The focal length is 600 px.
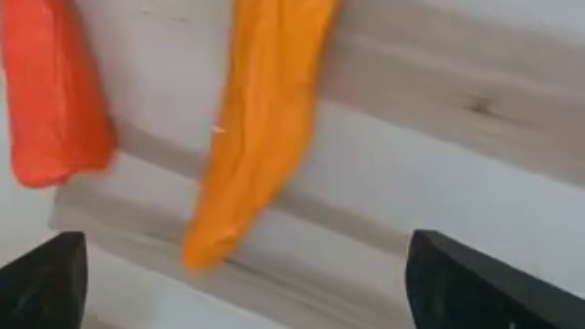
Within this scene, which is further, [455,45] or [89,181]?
[89,181]

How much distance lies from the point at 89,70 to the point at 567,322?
17.0 centimetres

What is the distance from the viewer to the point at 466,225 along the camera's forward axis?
213mm

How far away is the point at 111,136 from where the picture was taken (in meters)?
0.213

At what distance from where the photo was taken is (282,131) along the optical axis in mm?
184

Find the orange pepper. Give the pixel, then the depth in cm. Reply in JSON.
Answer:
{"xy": [269, 54], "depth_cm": 17.6}

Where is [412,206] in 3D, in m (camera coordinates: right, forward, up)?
(0.040, 0.213, -0.014)

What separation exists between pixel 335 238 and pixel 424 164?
41 mm

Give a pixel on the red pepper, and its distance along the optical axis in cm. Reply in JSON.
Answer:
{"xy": [35, 6], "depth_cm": 18.8}

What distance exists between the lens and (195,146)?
8.50 inches

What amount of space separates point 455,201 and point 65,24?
0.145 meters

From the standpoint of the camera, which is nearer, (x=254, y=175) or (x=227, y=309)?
(x=254, y=175)

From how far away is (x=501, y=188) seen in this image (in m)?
0.207

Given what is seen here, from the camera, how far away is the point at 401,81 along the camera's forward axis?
200 millimetres

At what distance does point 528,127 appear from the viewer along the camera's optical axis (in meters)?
0.200

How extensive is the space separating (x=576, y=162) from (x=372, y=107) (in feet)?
0.211

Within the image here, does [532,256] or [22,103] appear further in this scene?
[532,256]

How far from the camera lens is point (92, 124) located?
0.663 ft

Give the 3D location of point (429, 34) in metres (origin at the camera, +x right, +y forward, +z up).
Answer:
(0.042, 0.194, 0.041)
